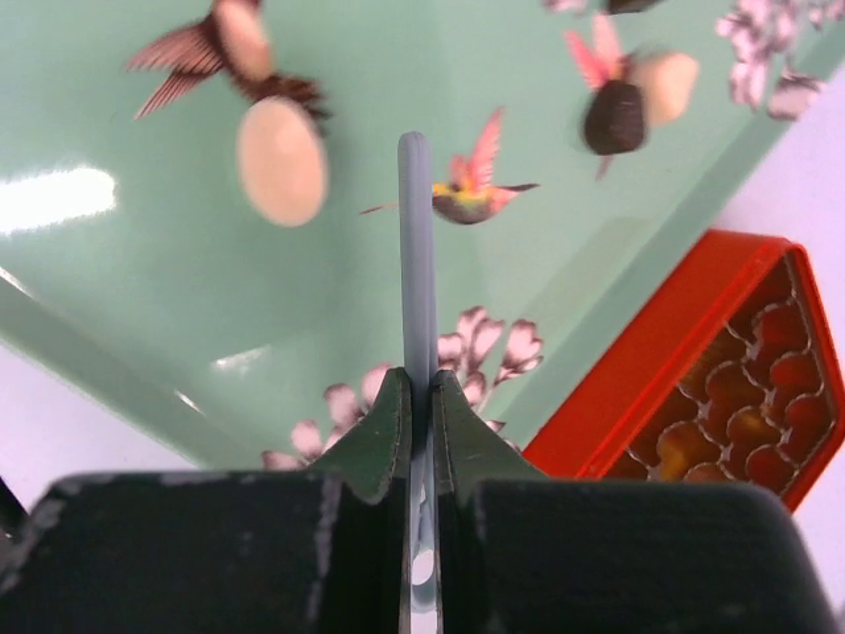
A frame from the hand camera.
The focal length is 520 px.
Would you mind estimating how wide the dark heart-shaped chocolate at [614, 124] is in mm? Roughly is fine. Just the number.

26

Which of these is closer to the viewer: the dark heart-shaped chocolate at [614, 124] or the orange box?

dark heart-shaped chocolate

